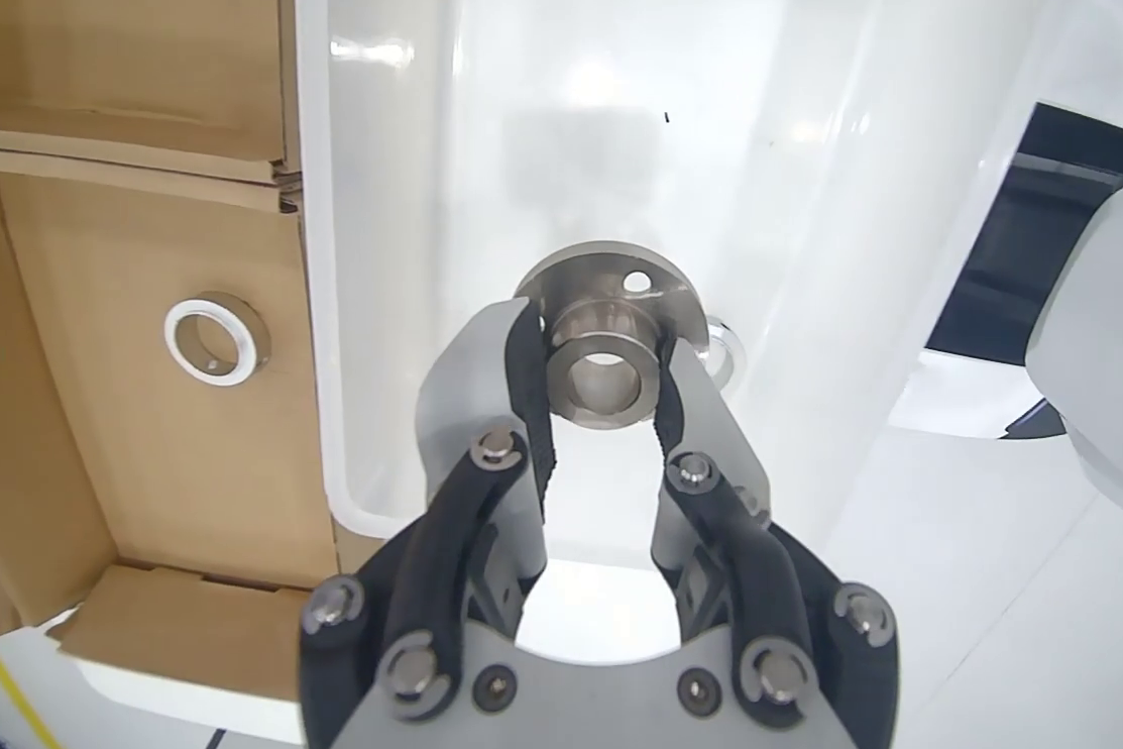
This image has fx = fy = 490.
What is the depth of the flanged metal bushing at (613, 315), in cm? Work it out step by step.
Real size ≈ 5.0 cm
Endpoints: (589, 242), (647, 418)
Size in pixels = √((647 − 589)² + (418 − 242)²) = 185 px
Distance = focal length × real size ÷ size in pixels = 490 × 5.0 ÷ 185 = 13.2 cm
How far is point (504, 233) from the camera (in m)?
0.233
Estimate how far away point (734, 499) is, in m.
0.086
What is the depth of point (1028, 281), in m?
0.596
